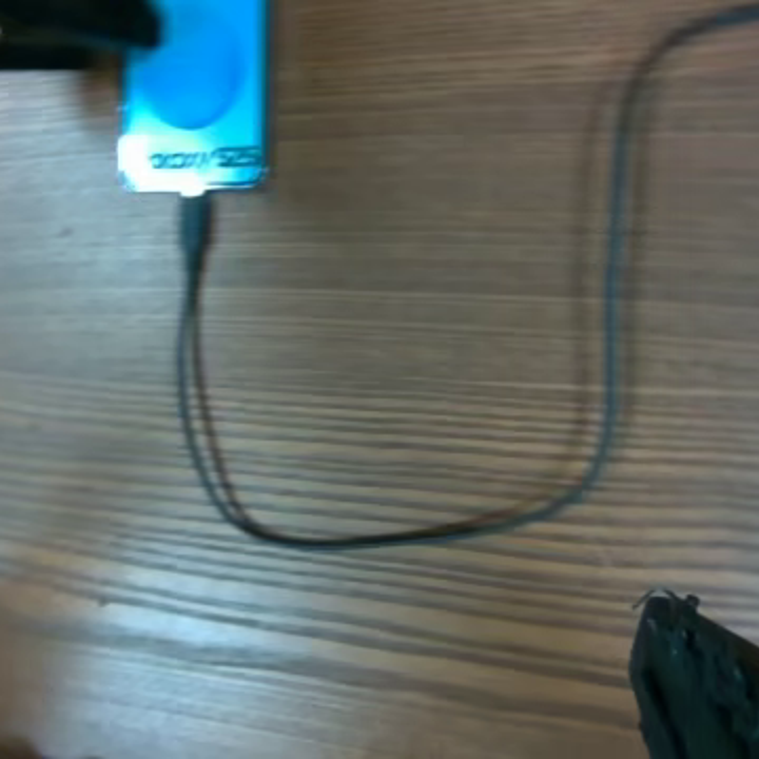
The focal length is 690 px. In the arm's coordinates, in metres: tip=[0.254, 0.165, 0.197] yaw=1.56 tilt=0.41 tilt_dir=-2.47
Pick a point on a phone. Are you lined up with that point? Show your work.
Phone: pixel (192, 129)
Spot straight below the gripper: (436, 406)
Error right in the picture: about -0.108 m
Error up in the picture: about 0.120 m
Picture right, in the arm's axes = (cos(yaw), sin(yaw)) = (cos(1.56), sin(1.56)) = (0.011, 1.000)
Picture up, in the arm's axes = (-sin(yaw), cos(yaw)) = (-1.000, 0.011)
Move = error right * picture right + error up * picture up = -0.108 * (0.011, 1.000) + 0.120 * (-1.000, 0.011) = (-0.121, -0.107) m
New position = tip + move = (0.254, 0.165) + (-0.121, -0.107) = (0.133, 0.058) m
Distance to move = sqrt((-0.121)^2 + (-0.107)^2) = 0.162 m
Lined up (within 0.02 m)? 0.162 >= 0.02, so no
